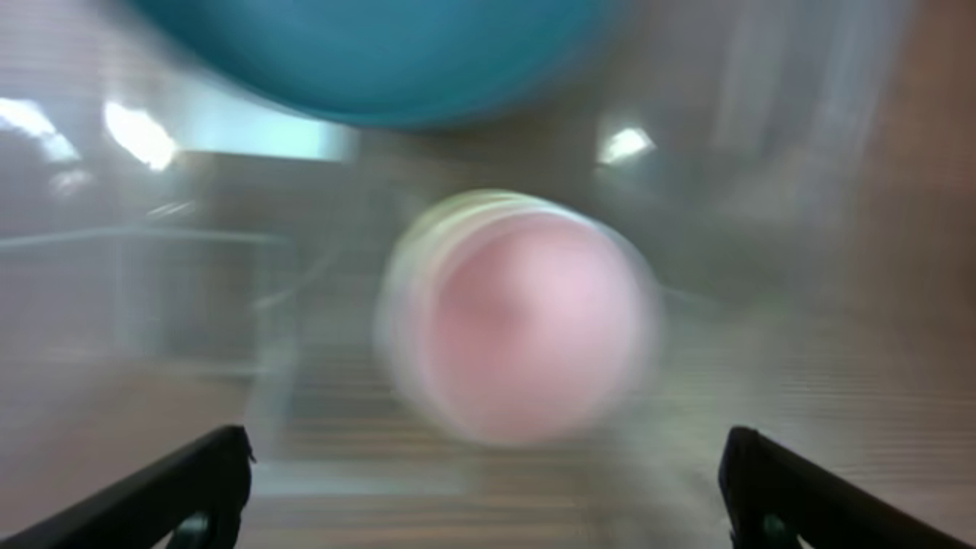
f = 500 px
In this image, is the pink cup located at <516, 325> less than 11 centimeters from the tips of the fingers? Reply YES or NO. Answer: YES
